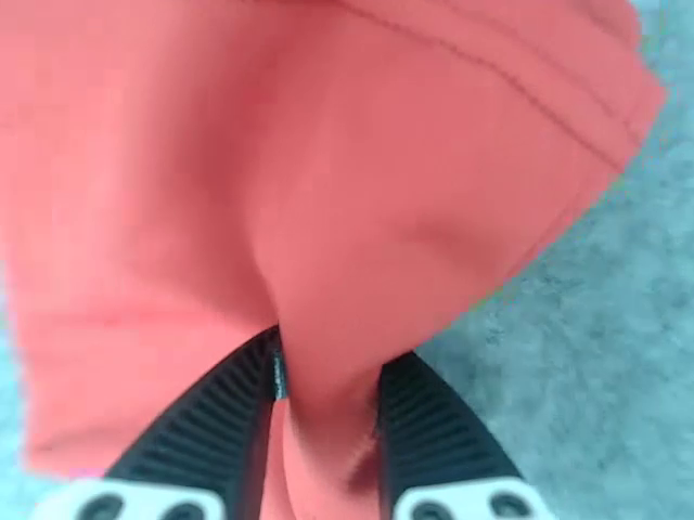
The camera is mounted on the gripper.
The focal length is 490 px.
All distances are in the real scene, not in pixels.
(1) How much is the distance from the spot at (31, 278) to the spot at (536, 358)? Answer in a sentence.
Solution: The Euclidean distance from the spot at (31, 278) to the spot at (536, 358) measures 6.1 inches.
(2) In this image, is the spot at (230, 365) over 8 inches away from the camera?
Solution: no
(3) Say the depth of the spot at (18, 375). Answer in a sentence.
Solution: The camera sees the spot at (18, 375) at a depth of 6.5 inches.
(4) Which is nearer to the camera, would you say: the spot at (31, 278) or the spot at (157, 445)? Answer in a sentence.
Solution: Looking at the spot at (31, 278) and the spot at (157, 445), the camera sits closer to the spot at (157, 445).
(5) From this vantage point, how far off is the spot at (65, 385)? Answer in a sentence.
Solution: The distance from the camera to the spot at (65, 385) is 6.2 inches.
(6) What's the camera's distance to the spot at (536, 358)? Answer in a sentence.
Solution: The camera sees the spot at (536, 358) at a depth of 5.7 inches.
(7) So is the spot at (655, 359) further from the camera than 10 inches, would you say?
Solution: no
